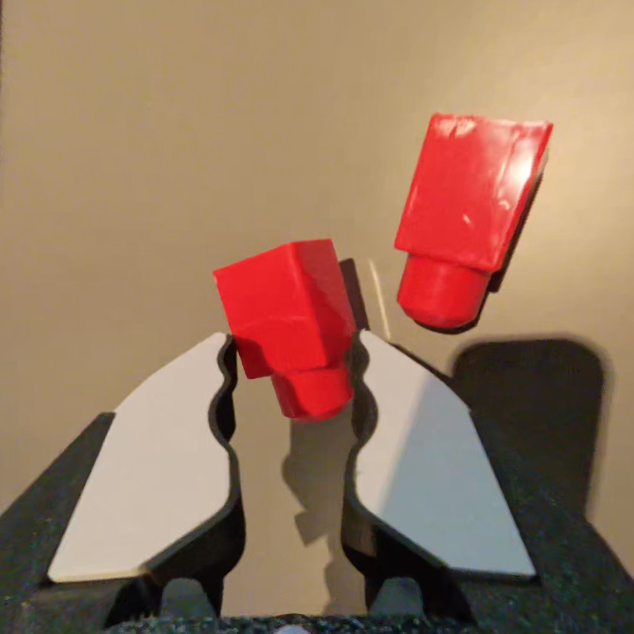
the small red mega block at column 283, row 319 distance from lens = 0.127 m
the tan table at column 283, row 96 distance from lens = 0.180 m
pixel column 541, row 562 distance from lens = 0.062 m
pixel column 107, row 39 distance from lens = 0.217 m
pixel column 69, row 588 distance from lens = 0.053 m
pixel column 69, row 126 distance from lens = 0.234 m
